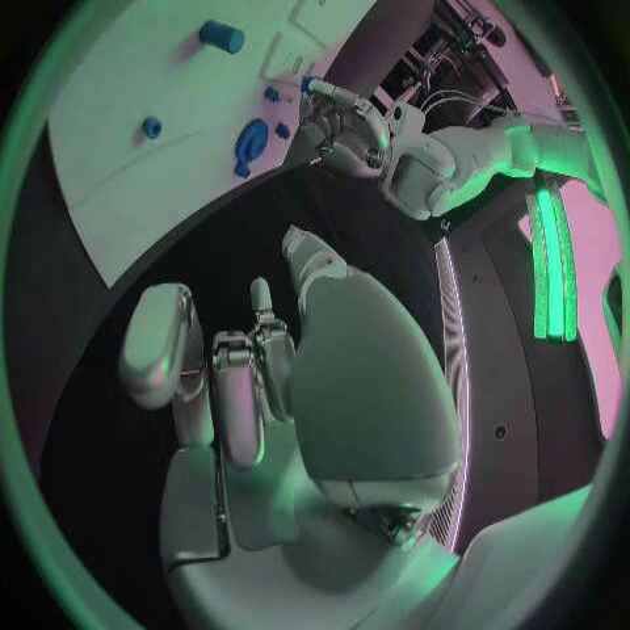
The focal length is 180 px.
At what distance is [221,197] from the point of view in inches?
10.39

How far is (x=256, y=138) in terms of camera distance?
0.664 ft

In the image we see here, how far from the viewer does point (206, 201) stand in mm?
235

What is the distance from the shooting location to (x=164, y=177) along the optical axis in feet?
0.43

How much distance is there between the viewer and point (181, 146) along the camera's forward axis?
12.4cm

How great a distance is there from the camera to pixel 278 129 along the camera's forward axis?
241 millimetres
